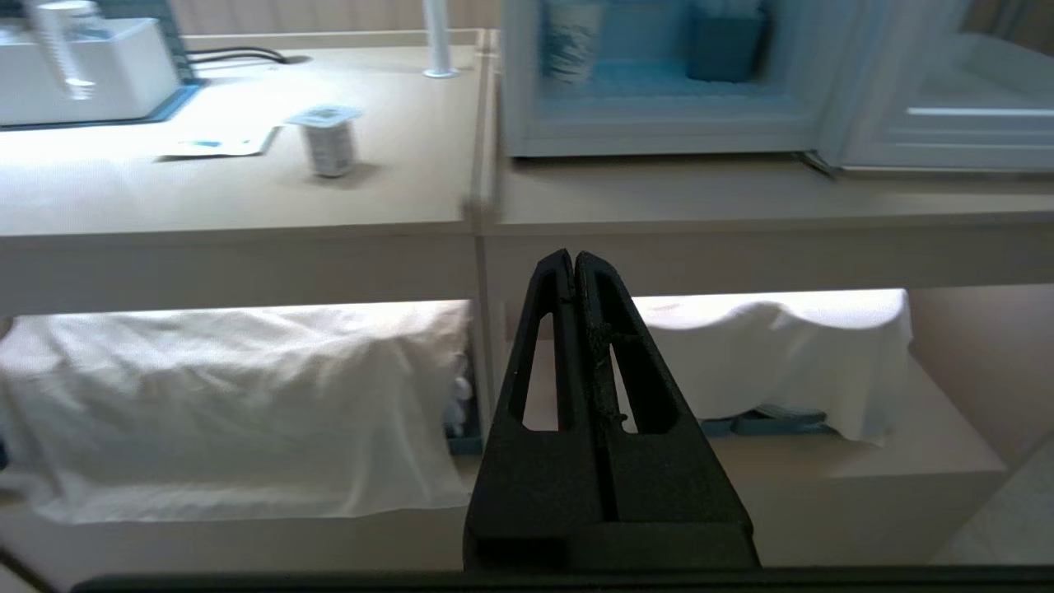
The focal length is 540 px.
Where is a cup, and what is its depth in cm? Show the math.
Position in the image: (329, 139)
Edges: (316, 175), (324, 105)
Size in pixels = √((324 − 316)² + (175 − 105)²) = 70 px
Physical size ≈ 7.5 cm
Distance = focal length × physical size / size in pixels = 540 × 7.5 / 70 = 57.9 cm
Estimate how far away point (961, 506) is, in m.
0.954
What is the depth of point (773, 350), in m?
0.811
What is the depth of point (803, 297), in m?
0.810
